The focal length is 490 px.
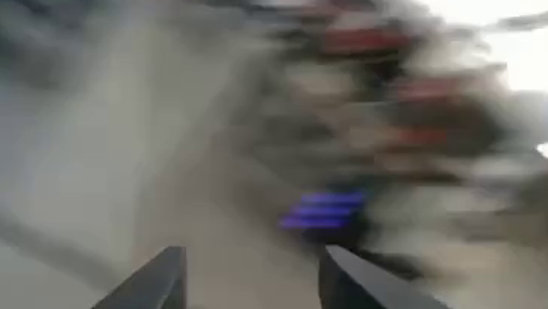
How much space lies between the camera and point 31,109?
2435mm

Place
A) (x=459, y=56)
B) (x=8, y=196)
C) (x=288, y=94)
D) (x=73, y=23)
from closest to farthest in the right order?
(x=8, y=196) → (x=73, y=23) → (x=288, y=94) → (x=459, y=56)

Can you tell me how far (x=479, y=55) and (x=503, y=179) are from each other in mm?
1013

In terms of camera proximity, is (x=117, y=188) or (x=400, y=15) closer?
(x=117, y=188)

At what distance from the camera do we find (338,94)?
3.774 m

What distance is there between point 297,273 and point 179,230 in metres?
0.961

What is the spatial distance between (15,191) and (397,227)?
3.066 m

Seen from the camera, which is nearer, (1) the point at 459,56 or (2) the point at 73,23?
(2) the point at 73,23

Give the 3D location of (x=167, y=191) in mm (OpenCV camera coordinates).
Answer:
(-626, 217, 2812)

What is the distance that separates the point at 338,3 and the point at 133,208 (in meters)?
2.286

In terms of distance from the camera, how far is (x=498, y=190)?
4.165 metres

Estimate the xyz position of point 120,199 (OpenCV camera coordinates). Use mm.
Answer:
(-779, 225, 2407)

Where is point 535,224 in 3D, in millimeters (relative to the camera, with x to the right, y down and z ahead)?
(2215, 612, 4458)

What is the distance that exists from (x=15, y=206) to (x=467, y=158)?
10.936 ft

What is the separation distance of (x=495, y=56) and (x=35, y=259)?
11.370ft

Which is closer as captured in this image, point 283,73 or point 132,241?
point 132,241

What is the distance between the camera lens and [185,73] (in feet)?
13.342

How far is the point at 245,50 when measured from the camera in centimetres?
401.0

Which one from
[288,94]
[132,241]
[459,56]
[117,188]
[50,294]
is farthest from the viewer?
[459,56]

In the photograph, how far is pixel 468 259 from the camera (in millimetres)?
4554

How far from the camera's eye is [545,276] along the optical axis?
15.276ft

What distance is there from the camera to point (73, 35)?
2.924 metres

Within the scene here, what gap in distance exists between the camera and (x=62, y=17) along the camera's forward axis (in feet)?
9.275
